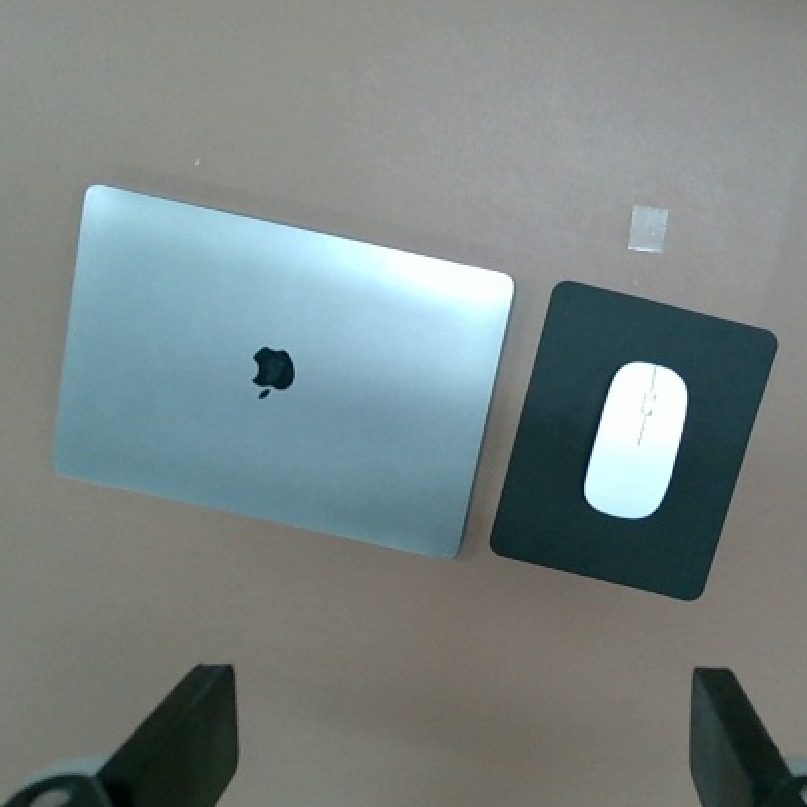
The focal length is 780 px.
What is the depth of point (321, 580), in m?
0.579
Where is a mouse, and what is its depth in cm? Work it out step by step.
Position in the image: (648, 399)
Endpoints: (617, 517), (657, 365)
Size in the image = sqrt((657 - 617)**2 + (517 - 365)**2) = 157 px
Physical size ~ 11.4 cm
Depth = focal length * physical size / size in the image = 780 * 11.4 / 157 = 56.6 cm
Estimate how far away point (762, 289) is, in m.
0.537
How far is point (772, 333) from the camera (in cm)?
54.1
